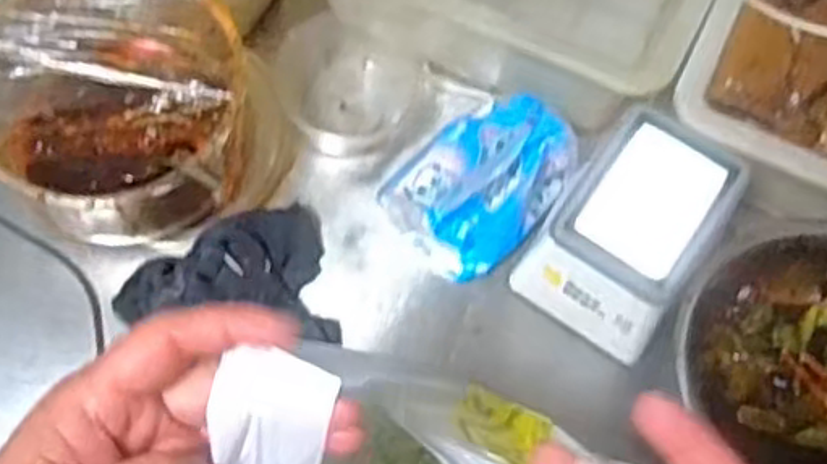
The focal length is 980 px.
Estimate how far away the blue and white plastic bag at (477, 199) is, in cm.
66.9
